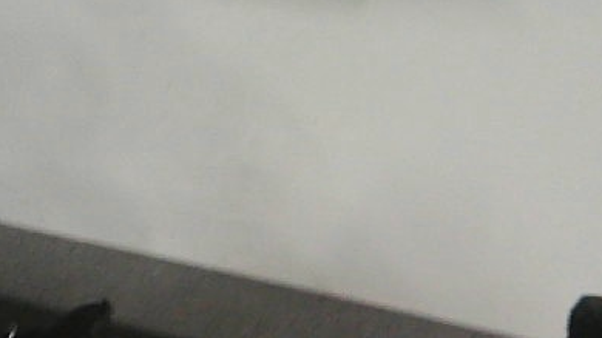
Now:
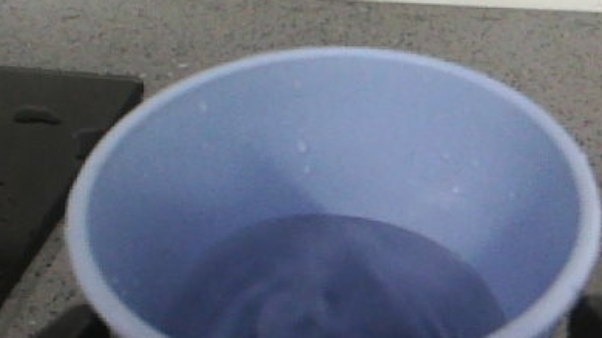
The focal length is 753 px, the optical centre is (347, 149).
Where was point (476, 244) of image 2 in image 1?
out of view
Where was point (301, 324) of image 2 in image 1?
out of view
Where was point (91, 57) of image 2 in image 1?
[198, 328]
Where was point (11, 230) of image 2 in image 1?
out of view
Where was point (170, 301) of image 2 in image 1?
out of view
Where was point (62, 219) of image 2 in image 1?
out of view
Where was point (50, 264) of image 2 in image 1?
out of view
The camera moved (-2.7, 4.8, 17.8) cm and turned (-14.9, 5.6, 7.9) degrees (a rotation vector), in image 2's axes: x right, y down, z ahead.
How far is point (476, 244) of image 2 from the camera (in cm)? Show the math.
Same point in image 1: out of view, so can't triangulate
Depth by eye ≈ 12.6 cm
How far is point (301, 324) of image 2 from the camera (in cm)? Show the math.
Same point in image 1: out of view, so can't triangulate
Depth by eye ≈ 12.6 cm
